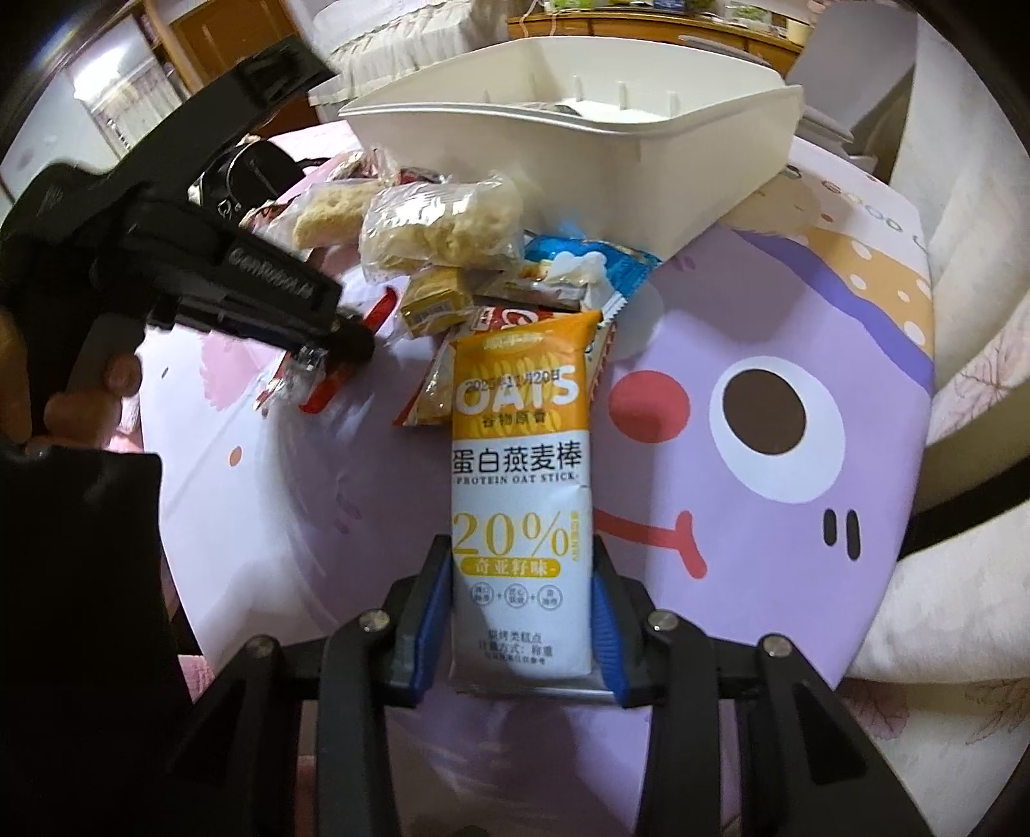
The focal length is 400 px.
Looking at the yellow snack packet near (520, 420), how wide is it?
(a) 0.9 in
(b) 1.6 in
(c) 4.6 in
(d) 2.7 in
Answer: b
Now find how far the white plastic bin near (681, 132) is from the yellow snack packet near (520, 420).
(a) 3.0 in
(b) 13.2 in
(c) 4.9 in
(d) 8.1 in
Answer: c
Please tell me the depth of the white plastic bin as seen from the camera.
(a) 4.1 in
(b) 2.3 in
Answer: a
